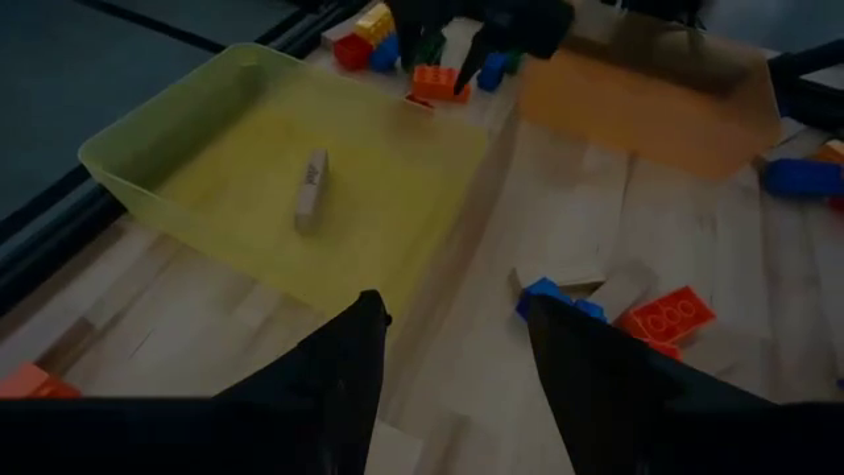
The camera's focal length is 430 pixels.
Before I do anything, I need to know how wide the yellow tray at pixel <198, 160> is. Reply in plain English.

25.7 cm wide.

From where this photo was taken, how far away is the yellow tray at pixel <198, 160>? Reply in plain English.

About 38.8 cm.

